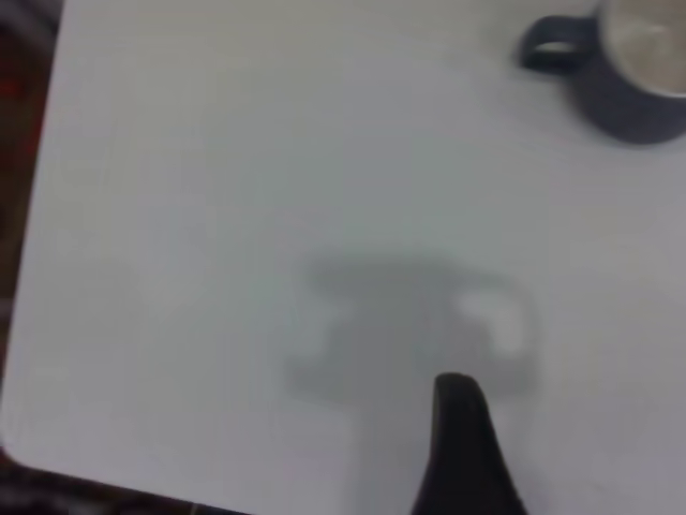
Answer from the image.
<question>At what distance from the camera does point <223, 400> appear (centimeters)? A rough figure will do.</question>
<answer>45 centimeters</answer>
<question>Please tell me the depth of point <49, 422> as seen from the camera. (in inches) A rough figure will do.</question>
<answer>18 inches</answer>
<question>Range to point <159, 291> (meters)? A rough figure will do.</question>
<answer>0.46 meters</answer>
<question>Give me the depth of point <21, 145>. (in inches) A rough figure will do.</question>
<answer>55 inches</answer>
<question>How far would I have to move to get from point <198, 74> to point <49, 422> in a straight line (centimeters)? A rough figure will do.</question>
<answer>27 centimeters</answer>
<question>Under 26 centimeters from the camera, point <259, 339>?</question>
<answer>no</answer>
